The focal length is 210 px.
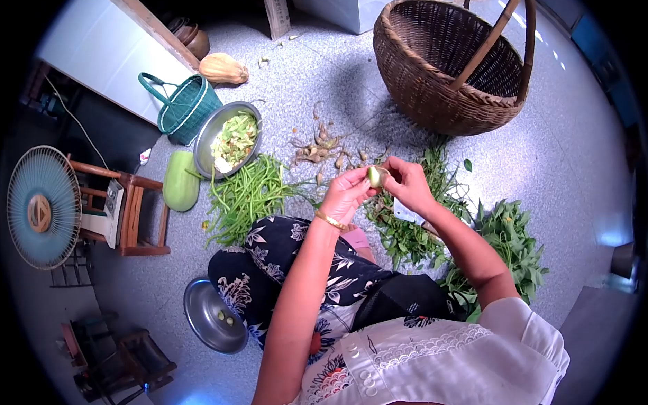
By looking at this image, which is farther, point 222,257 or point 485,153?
point 485,153

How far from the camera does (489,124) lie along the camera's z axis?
1.289 ft

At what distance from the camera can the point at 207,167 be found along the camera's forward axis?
2.626 feet

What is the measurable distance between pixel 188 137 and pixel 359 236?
88.1cm

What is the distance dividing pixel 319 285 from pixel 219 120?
804mm

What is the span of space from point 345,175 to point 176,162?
0.718 meters

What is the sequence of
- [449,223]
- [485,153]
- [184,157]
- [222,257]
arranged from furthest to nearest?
[184,157] → [485,153] → [222,257] → [449,223]

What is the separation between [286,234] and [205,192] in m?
0.649

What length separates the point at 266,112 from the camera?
827 millimetres

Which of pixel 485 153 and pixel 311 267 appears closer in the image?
pixel 311 267

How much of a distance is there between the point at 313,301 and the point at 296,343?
7.4 cm

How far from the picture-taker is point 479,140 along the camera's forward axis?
25.63 inches

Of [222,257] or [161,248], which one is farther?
[161,248]

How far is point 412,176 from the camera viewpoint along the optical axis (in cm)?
31.6

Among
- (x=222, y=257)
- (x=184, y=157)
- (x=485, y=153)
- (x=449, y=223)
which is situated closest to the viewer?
(x=449, y=223)

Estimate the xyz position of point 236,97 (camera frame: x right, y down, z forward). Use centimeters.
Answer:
(-41.9, -50.2, 86.4)

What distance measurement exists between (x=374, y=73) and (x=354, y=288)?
82.5cm

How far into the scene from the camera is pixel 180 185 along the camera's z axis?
695 millimetres

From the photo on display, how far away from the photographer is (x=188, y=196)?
738 mm

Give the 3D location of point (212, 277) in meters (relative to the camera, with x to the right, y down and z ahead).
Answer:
(-0.218, 0.146, 0.355)

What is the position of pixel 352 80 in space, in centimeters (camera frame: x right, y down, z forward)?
(11.7, -51.2, 77.5)

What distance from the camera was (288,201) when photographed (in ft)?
2.486

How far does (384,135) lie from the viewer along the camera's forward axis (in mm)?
731
